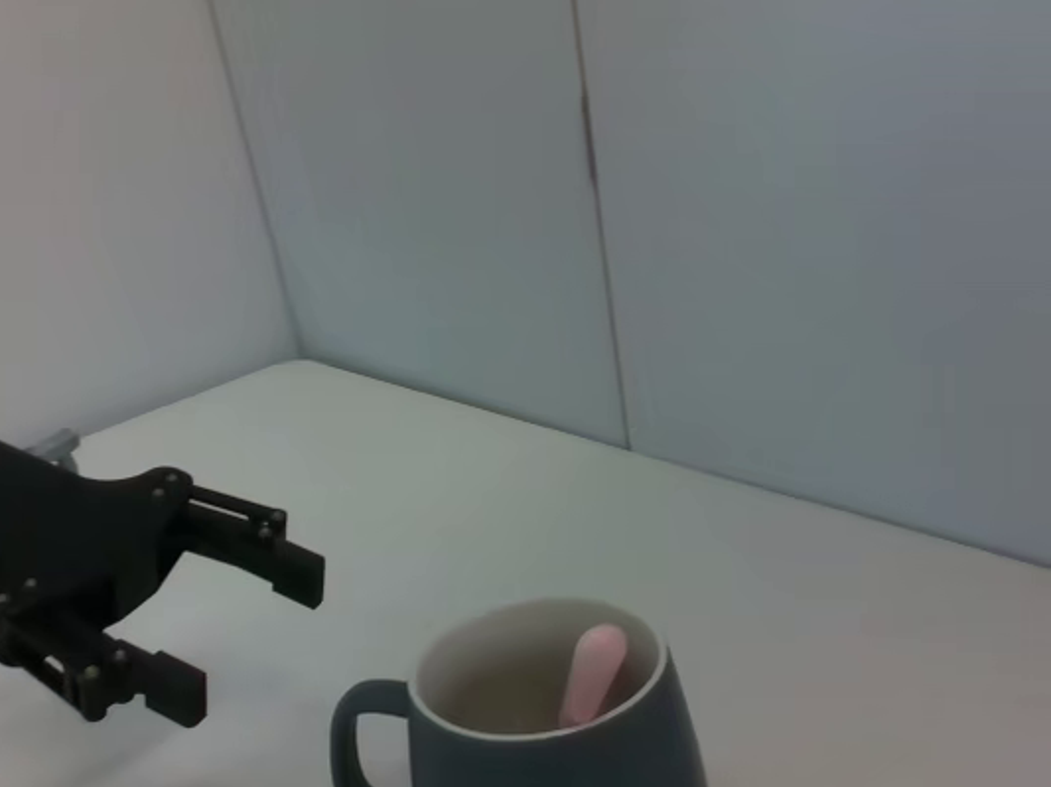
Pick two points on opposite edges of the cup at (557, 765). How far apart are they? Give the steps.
Real span ≈ 12.4 cm
Edge pixels: (332, 765), (700, 765)
Span in pixels = 700 − 332 = 368 px
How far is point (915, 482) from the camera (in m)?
0.544
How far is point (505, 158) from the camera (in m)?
0.673
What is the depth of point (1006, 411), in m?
0.489
